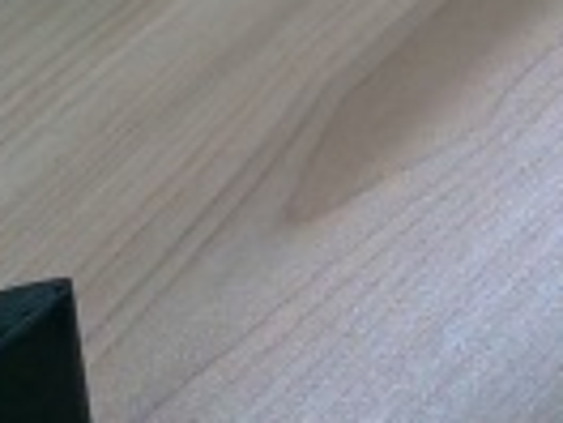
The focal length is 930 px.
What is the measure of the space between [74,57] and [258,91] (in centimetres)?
3.9

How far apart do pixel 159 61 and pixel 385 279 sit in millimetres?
68

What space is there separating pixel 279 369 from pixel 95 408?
0.083 feet

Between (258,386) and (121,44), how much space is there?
0.280ft

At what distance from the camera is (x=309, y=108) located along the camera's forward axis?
0.17m

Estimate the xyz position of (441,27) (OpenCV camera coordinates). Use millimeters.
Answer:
(30, -34, 172)

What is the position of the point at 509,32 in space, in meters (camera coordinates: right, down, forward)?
(0.042, -0.033, 0.168)

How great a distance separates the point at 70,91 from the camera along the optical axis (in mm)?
183

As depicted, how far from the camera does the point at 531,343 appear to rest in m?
0.13

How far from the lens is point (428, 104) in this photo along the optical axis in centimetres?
16.3

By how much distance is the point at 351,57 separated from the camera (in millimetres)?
174

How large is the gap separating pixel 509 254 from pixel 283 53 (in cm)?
6.2

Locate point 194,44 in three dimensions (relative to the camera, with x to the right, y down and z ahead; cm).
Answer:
(-1.6, -3.2, 18.5)

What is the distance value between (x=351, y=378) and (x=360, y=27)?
74 mm

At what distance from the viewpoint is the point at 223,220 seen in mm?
156

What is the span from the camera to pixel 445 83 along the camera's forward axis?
0.17 meters

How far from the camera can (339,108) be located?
0.17 metres

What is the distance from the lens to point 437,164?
155 millimetres
